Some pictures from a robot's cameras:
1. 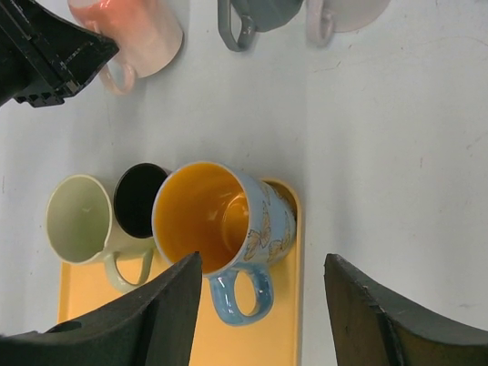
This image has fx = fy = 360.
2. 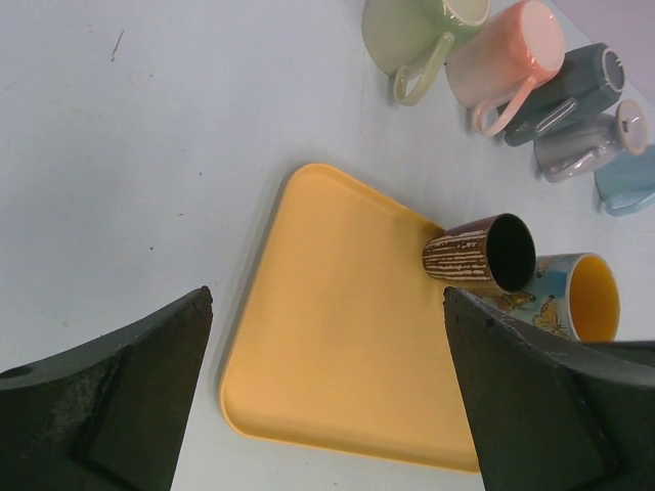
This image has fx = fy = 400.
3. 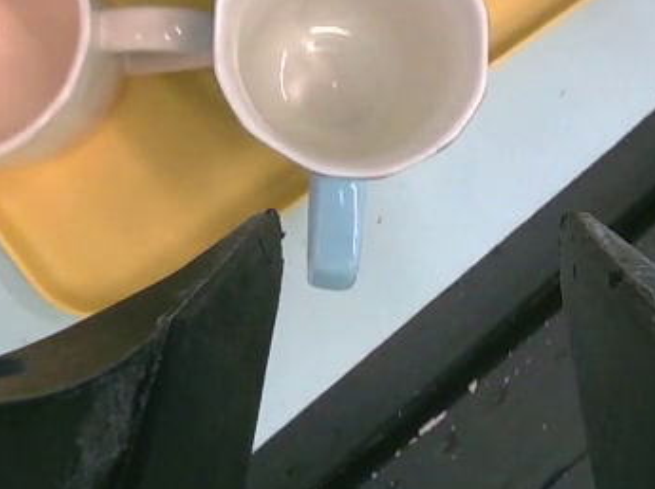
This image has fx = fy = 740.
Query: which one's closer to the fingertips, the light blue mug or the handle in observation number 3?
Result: The handle.
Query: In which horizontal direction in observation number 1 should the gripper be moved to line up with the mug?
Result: Left.
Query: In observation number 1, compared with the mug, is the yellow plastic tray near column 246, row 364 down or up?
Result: Down.
